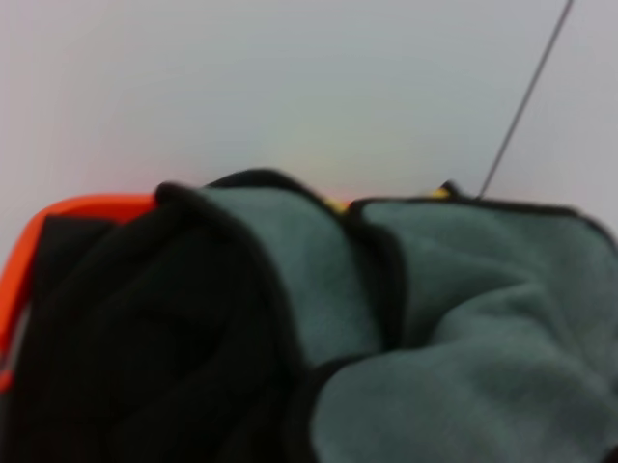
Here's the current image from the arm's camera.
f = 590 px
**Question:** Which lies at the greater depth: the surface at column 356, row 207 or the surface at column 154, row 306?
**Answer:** The surface at column 356, row 207 lies farther out.

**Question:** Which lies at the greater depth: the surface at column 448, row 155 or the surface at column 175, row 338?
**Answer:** The surface at column 448, row 155 lies farther out.

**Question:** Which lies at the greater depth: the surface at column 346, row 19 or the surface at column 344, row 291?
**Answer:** The surface at column 346, row 19 lies farther out.

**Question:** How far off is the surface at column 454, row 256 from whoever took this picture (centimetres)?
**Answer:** The surface at column 454, row 256 sits about 27.0 cm away.

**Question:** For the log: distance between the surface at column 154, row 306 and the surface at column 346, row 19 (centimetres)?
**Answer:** It's about 19.4 cm.

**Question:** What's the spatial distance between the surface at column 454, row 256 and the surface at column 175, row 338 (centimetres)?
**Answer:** Roughly 12.9 cm.

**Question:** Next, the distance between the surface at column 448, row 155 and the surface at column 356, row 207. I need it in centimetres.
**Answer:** I get 10.5 cm.

